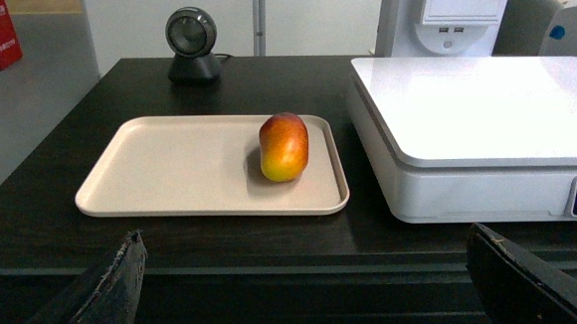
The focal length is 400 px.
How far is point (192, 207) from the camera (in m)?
0.439
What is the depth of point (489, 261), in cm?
8.4
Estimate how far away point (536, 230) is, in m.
0.396
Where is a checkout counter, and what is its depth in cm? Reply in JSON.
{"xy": [238, 244], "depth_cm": 39.3}
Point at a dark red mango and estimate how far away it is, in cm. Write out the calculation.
Location: (283, 147)
Endpoints: (259, 147), (308, 147)
Size in the image = 308 - 259 = 49 px
Real size ≈ 5.8 cm
Distance = focal length × real size / size in the image = 400 × 5.8 / 49 = 47.3 cm
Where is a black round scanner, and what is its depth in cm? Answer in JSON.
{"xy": [191, 44], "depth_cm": 72.7}
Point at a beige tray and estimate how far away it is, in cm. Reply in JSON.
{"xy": [169, 169], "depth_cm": 50.0}
